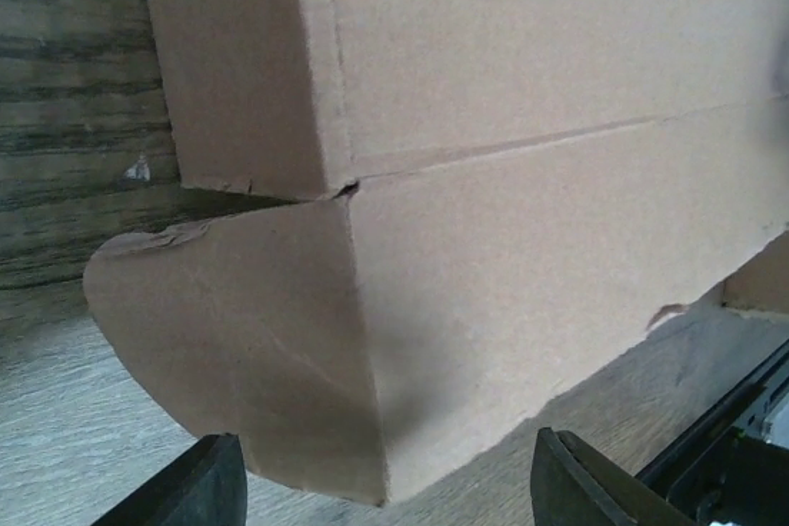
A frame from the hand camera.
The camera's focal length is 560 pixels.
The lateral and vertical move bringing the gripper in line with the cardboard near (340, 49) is 1 centimetre left and 6 centimetres up.
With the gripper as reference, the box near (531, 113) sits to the right.
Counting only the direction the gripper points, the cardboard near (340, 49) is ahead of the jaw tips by 2 centimetres.
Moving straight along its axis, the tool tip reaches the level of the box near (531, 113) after 5 centimetres.
